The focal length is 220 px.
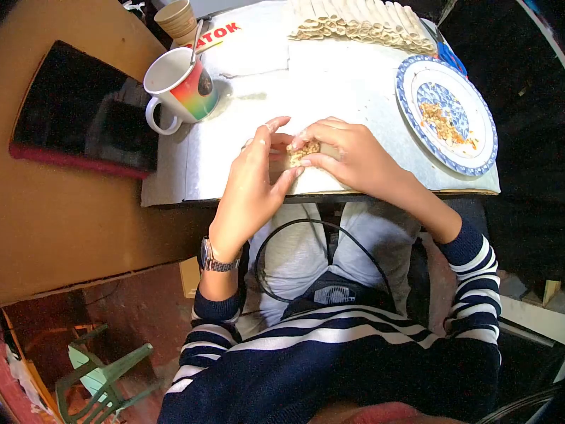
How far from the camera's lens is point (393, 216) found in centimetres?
36.4

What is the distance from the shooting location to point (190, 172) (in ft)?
0.948

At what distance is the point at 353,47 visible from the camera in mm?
285

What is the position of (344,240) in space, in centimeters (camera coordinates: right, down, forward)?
(13.8, 6.3, 46.4)

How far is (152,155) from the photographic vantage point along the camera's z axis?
0.294 metres

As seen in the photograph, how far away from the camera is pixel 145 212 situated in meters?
0.290

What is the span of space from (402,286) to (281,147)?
0.381 meters

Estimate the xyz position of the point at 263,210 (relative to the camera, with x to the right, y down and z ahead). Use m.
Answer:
(-0.019, -0.001, 0.225)

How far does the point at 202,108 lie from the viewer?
0.889 feet

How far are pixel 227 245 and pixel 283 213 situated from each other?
6.73 inches

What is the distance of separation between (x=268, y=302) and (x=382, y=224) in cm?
27.2

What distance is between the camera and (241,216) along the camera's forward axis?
0.712 ft

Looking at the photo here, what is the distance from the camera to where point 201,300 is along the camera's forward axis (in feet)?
1.002

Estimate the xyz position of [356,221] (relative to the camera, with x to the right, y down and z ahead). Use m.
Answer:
(0.152, 0.019, 0.427)

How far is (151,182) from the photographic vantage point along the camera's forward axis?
29.2 centimetres
